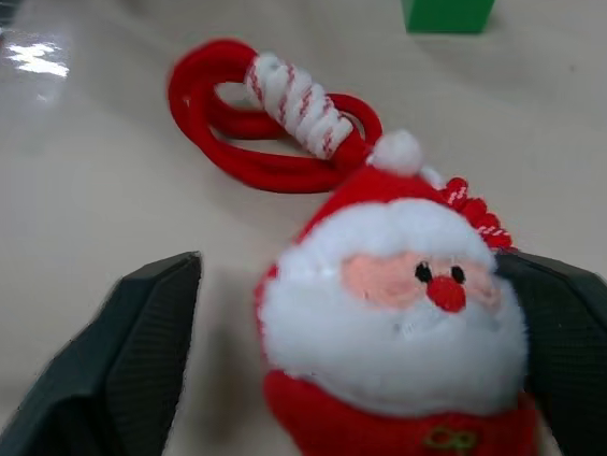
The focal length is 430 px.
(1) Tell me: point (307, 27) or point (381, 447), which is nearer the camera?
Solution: point (381, 447)
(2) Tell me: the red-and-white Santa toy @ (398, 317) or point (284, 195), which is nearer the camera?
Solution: the red-and-white Santa toy @ (398, 317)
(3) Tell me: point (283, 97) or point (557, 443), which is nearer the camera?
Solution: point (557, 443)
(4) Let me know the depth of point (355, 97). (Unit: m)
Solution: 0.132m
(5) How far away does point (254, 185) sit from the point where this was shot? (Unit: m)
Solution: 0.125m
